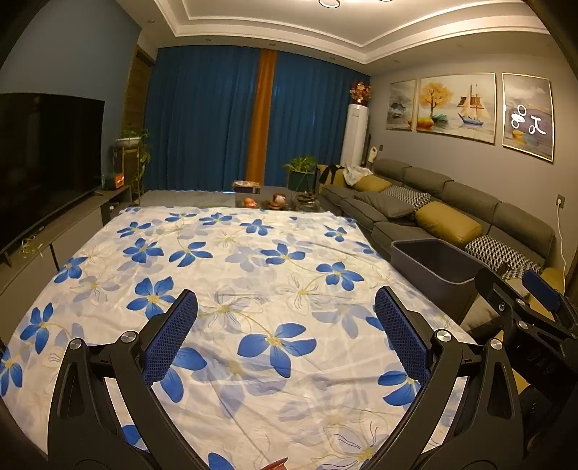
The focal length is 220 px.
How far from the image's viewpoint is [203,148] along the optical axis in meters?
2.985

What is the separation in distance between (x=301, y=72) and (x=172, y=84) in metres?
2.011

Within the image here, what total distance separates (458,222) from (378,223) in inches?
27.77

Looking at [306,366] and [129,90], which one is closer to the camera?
[306,366]

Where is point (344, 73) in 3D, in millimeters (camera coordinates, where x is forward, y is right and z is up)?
(2939, 976, 2648)

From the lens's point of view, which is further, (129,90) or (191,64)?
(191,64)

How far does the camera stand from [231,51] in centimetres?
246.0

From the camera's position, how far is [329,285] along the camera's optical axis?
0.402 m

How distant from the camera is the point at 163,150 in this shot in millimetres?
2828

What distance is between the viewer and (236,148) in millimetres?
3110

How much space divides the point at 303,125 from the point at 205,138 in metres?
1.530

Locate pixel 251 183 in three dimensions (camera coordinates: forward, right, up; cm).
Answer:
(200.3, -31.8, 43.0)

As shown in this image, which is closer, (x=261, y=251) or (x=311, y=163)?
(x=261, y=251)

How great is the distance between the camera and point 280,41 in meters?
2.276

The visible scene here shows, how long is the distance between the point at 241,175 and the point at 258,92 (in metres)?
1.343

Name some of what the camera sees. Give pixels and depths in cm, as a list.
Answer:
- wide worktop (108, 253): 37.0 cm
- white cloth (253, 289): 36.4 cm

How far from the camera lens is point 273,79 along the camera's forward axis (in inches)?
110.11

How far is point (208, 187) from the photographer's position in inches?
127.20
